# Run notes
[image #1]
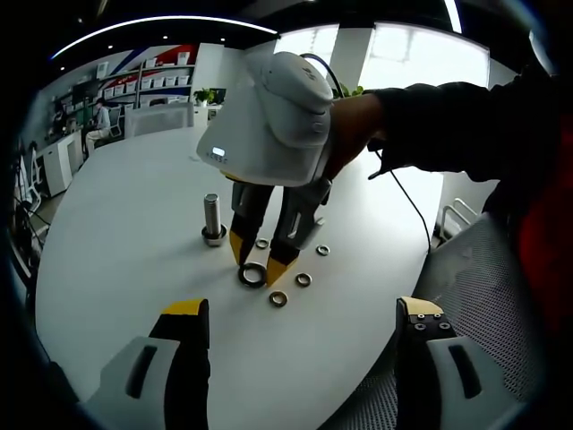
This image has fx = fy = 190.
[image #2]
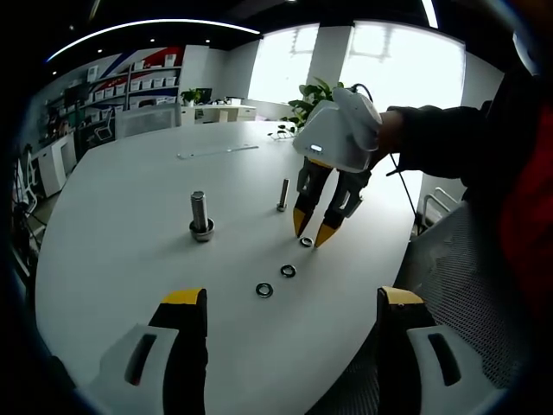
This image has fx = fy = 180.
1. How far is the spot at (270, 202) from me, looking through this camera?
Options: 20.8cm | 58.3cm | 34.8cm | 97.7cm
34.8cm
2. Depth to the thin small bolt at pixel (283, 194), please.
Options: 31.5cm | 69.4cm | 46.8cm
31.5cm
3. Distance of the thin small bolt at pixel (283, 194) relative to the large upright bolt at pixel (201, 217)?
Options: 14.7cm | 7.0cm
14.7cm
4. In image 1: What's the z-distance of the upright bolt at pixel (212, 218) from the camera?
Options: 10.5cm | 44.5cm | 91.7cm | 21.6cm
21.6cm
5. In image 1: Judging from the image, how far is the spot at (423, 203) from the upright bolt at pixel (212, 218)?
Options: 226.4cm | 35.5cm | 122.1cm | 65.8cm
65.8cm
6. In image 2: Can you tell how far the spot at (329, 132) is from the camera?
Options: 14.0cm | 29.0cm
14.0cm
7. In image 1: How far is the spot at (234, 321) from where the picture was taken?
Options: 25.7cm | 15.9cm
15.9cm
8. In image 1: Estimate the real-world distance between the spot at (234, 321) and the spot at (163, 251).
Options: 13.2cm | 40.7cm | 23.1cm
13.2cm
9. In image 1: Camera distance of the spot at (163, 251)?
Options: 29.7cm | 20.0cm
20.0cm
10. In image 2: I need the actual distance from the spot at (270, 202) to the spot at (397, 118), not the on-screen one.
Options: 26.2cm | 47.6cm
26.2cm
